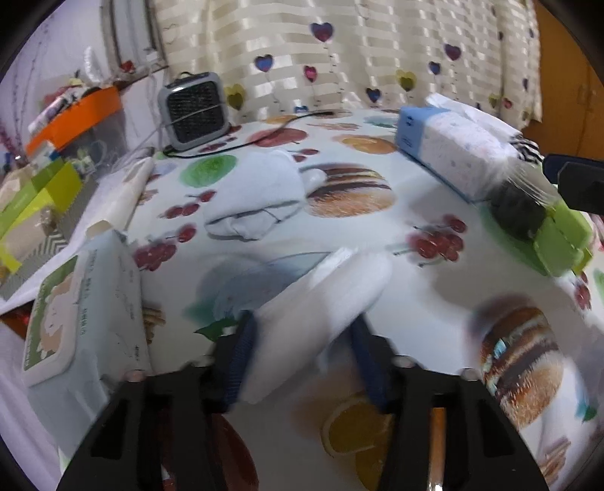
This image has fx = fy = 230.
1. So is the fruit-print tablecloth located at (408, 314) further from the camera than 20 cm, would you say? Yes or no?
No.
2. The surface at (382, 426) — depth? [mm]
About 88 mm.
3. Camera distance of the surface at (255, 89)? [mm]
About 438 mm.
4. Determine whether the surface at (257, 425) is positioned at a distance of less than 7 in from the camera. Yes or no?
Yes.
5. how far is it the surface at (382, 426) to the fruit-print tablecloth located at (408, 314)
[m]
About 0.067 m.
